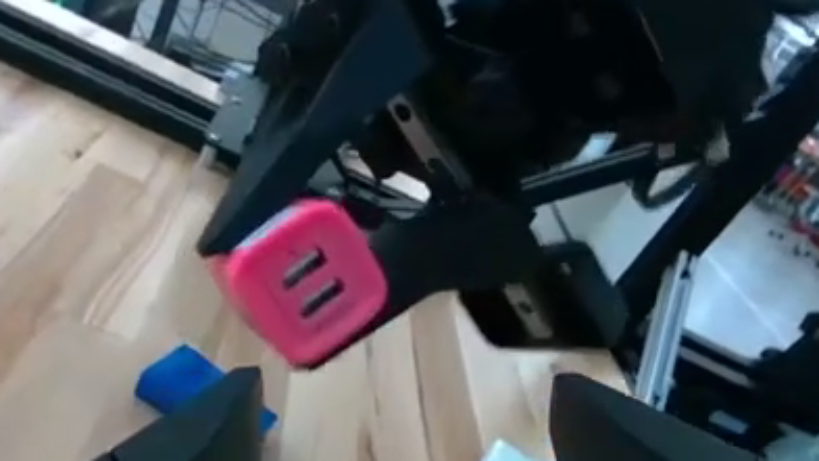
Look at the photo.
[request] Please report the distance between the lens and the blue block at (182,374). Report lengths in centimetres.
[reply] 32.5
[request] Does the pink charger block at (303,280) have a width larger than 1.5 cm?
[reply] Yes.
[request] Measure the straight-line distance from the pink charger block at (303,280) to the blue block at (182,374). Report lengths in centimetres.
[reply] 18.2
